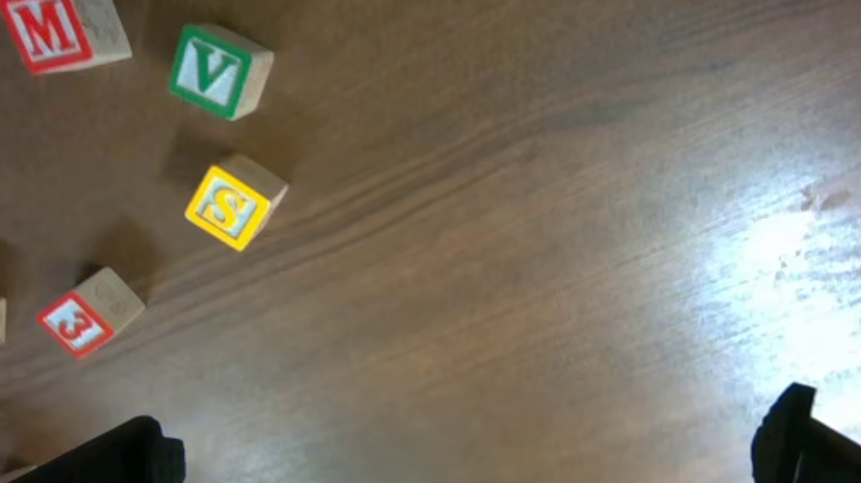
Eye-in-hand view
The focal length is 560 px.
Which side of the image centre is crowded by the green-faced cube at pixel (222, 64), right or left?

Left.

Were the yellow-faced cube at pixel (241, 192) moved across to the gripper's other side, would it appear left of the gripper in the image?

No.

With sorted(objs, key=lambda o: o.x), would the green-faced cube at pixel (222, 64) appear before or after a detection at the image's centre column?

Before.

